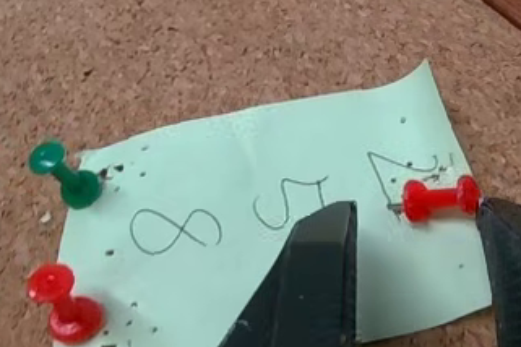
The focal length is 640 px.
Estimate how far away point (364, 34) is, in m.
0.15
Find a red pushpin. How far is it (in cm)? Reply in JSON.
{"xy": [64, 300], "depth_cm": 9.2}
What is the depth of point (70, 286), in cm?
9.2
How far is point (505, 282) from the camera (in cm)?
8.8
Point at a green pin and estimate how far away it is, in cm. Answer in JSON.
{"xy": [62, 175], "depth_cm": 11.1}
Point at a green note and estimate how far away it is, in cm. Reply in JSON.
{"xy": [268, 231], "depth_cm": 11.4}
